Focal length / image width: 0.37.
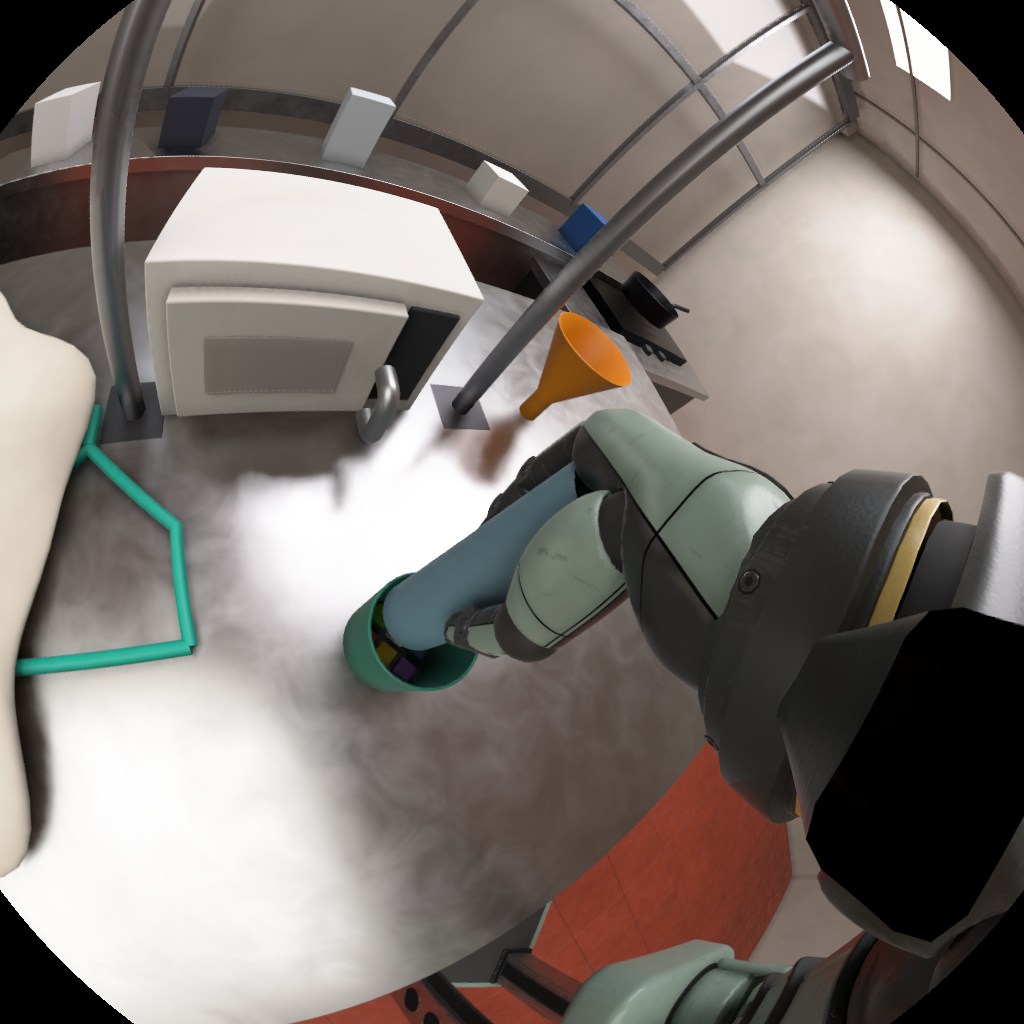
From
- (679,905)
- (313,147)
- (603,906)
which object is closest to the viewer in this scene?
(313,147)

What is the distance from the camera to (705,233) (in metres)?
1.964

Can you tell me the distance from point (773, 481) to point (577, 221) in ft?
5.157

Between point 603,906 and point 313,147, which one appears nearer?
point 313,147

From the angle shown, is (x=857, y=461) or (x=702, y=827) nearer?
(x=702, y=827)

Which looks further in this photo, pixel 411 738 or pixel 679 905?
pixel 679 905

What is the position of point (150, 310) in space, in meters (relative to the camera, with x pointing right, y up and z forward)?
(-0.238, 0.133, 0.146)

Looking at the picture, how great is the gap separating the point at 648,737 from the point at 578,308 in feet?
3.891

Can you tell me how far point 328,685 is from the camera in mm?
244

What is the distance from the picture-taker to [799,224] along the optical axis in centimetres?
163.0

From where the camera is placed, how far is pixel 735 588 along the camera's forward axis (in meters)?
0.053

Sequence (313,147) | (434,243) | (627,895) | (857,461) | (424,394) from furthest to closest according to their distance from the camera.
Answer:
(857,461) → (627,895) → (313,147) → (424,394) → (434,243)

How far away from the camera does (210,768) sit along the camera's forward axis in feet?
0.534

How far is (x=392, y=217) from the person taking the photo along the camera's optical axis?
0.880ft

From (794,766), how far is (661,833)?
2116mm

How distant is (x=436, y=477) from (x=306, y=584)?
0.170 meters

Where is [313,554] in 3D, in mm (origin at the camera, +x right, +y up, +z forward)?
(-160, -34, 280)

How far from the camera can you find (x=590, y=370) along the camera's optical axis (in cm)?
38.3

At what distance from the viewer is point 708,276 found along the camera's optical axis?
7.545ft

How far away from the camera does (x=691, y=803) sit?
1.473m

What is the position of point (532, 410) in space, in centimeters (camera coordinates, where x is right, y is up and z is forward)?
(2.7, 13.4, 49.5)

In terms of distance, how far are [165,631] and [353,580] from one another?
0.161 m

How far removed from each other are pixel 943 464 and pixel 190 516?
306.0 centimetres
